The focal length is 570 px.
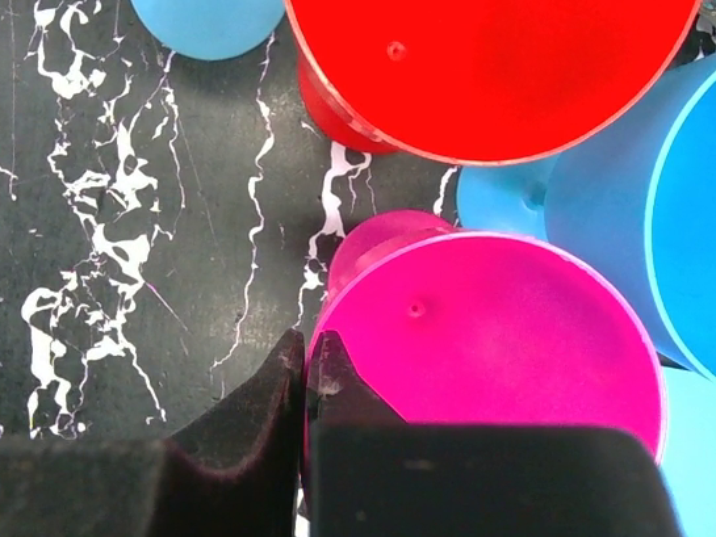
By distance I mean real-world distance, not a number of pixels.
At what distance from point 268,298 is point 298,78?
0.349ft

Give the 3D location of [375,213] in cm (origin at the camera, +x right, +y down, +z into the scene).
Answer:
(0.8, -2.7, 28.0)

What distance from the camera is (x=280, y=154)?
0.271m

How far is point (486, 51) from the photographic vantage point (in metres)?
0.179

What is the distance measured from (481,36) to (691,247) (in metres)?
0.105

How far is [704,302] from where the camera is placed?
0.609 ft

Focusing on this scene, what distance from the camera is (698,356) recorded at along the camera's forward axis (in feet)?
0.493

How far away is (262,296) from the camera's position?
28.2 centimetres

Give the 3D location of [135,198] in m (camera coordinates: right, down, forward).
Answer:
(-0.107, -0.033, 0.269)

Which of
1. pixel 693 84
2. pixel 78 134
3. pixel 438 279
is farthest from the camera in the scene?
pixel 78 134

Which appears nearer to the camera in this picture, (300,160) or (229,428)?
(229,428)

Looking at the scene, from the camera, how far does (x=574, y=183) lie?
163 mm

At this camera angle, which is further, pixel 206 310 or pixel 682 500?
pixel 682 500

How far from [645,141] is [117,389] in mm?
261

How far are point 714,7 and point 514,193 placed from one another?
4.11 inches

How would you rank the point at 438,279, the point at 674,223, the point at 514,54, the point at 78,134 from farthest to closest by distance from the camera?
the point at 78,134
the point at 674,223
the point at 438,279
the point at 514,54

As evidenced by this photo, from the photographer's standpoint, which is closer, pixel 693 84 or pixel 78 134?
pixel 693 84

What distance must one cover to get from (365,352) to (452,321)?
3.1 cm

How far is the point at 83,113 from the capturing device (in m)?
0.261

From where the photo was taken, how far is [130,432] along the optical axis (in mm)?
290

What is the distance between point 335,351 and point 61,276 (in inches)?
8.09

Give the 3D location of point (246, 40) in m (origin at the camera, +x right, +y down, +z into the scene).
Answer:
(-0.051, -0.104, 0.259)

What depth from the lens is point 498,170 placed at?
0.276 metres
